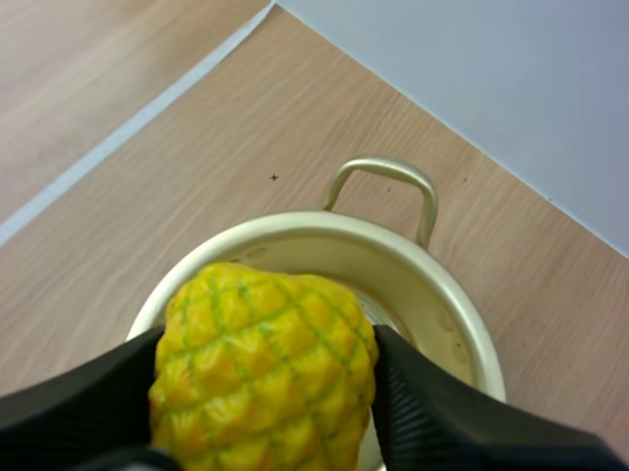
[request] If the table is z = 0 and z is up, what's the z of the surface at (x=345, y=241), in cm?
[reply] 6.9 centimeters
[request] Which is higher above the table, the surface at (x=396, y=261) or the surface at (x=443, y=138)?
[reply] the surface at (x=396, y=261)
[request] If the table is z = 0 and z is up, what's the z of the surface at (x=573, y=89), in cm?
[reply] 0.0 centimeters
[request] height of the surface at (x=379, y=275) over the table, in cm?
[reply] 5.5 centimeters
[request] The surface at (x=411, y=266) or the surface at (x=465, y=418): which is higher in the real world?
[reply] the surface at (x=465, y=418)
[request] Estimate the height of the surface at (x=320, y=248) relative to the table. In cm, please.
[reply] 6.0 centimeters
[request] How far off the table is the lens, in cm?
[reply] 24.0 centimeters
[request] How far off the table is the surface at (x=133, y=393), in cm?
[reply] 13.7 centimeters
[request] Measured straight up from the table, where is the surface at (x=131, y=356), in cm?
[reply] 14.1 centimeters
